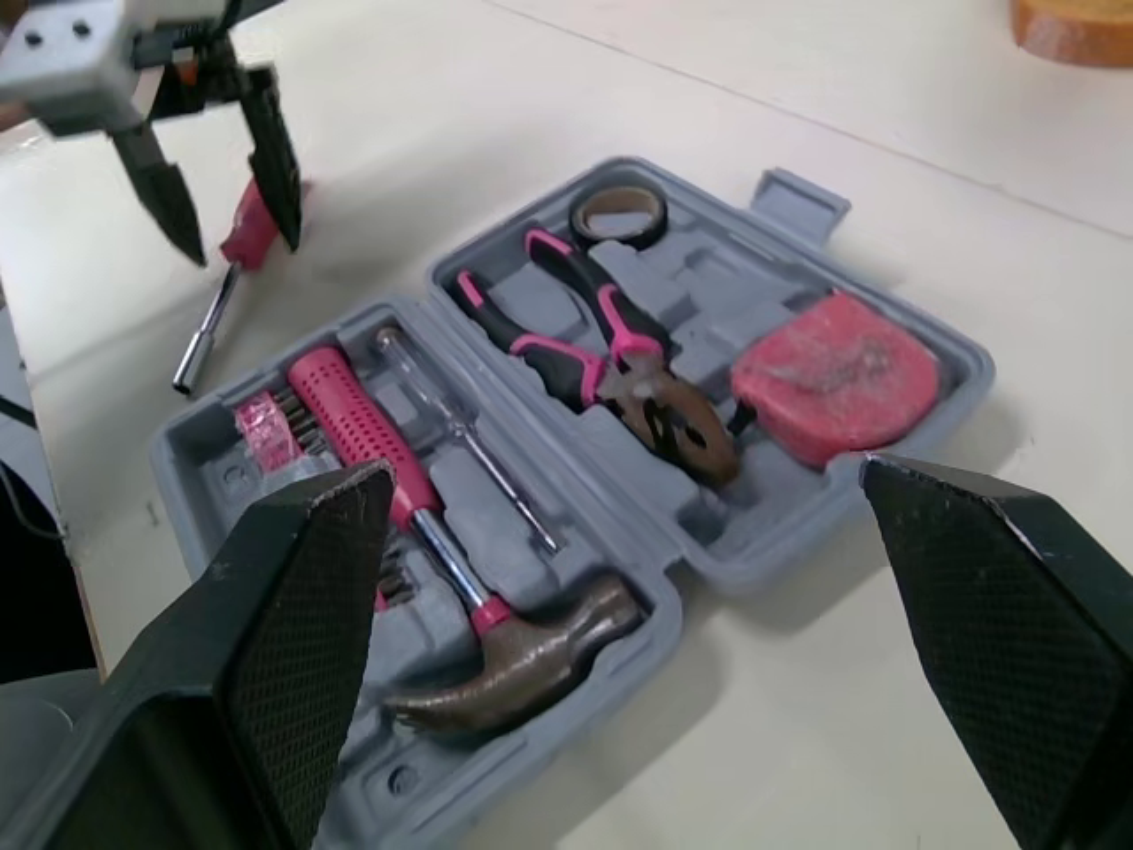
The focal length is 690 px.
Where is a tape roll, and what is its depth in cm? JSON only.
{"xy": [627, 208], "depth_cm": 32.0}
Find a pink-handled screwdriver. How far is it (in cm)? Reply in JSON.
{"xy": [254, 231], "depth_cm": 36.4}
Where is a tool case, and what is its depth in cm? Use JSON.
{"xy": [730, 273], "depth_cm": 27.9}
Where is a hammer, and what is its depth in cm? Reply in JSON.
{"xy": [533, 663], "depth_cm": 18.7}
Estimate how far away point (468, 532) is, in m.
0.222
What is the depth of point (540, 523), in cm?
21.9
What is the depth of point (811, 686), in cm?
19.0
